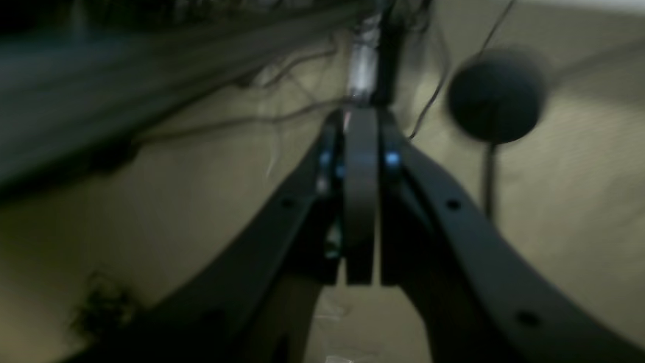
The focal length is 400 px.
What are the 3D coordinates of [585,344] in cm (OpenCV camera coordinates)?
(3.4, 2.1, 4.9)

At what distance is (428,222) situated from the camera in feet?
0.26

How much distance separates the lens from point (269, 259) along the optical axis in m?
0.07

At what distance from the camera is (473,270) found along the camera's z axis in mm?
62

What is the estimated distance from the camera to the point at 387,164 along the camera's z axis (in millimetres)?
93

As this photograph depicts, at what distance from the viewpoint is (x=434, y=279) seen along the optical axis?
77 millimetres

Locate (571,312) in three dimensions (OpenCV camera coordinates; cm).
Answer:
(3.6, 1.9, 5.4)

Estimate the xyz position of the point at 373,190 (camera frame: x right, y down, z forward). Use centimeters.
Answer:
(1.2, 0.2, 8.9)

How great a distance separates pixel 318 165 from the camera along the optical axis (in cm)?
9.4

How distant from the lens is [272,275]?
0.219 ft

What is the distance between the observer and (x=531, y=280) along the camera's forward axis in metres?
0.06

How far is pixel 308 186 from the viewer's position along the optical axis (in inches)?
3.48
